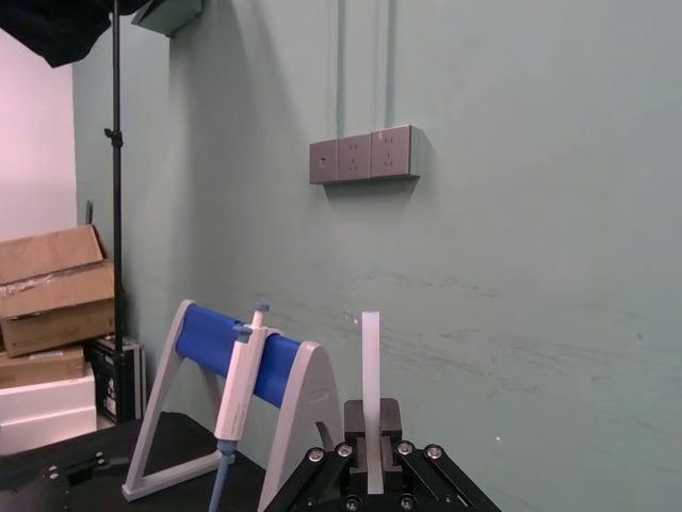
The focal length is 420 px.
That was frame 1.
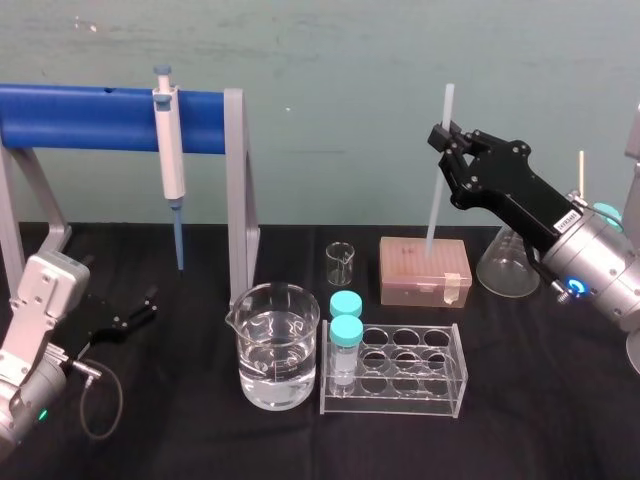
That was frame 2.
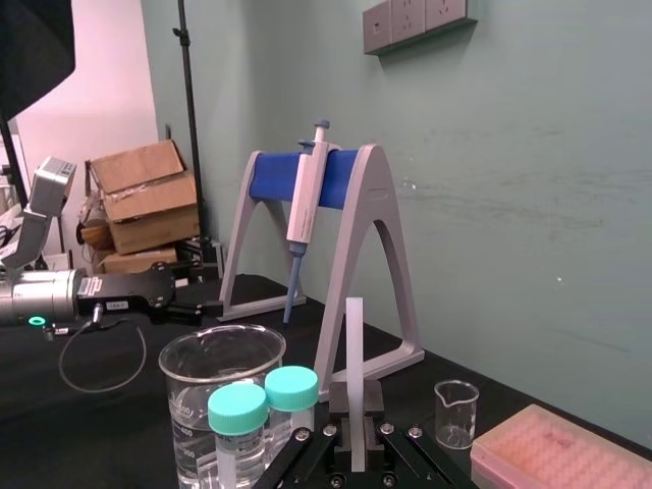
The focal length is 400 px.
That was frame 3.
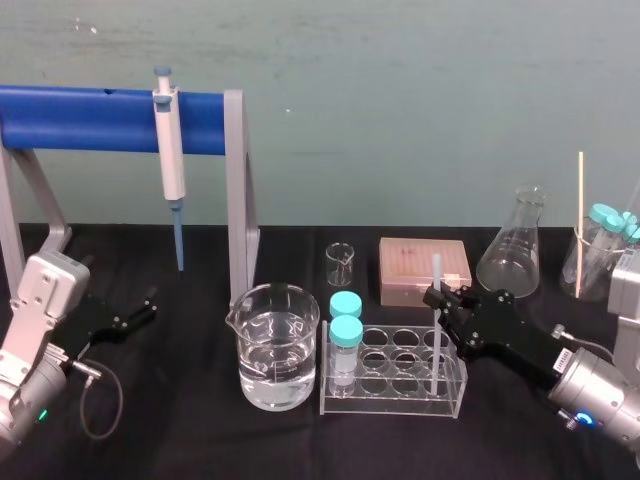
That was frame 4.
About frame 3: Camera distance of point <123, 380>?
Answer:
Around 0.486 m.
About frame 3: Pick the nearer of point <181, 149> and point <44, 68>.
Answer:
Point <44, 68>.
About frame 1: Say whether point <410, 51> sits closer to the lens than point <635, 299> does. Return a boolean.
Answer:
False
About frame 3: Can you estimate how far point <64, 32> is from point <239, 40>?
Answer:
Around 0.525 m.
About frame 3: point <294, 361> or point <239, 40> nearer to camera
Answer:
Point <294, 361>.
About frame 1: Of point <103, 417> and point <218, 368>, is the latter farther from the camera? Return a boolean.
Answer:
False
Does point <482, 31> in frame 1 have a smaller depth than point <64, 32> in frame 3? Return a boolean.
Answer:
True
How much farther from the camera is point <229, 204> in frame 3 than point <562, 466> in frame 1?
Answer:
1.069 m.
